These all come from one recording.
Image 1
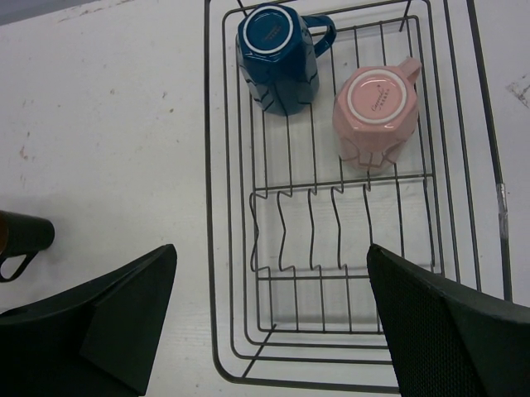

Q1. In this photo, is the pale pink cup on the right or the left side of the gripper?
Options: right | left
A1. right

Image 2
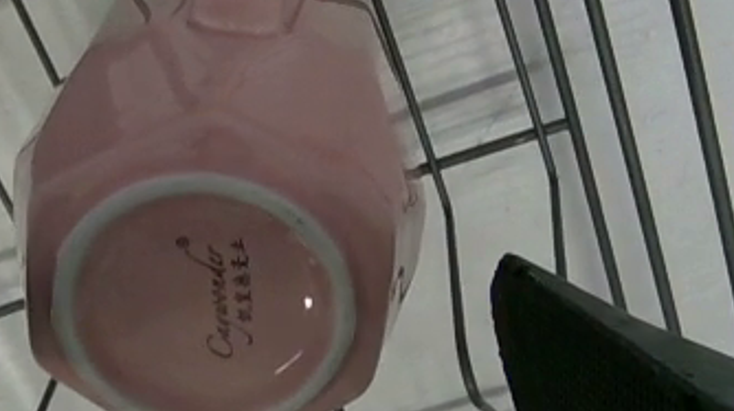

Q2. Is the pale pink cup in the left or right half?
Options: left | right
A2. left

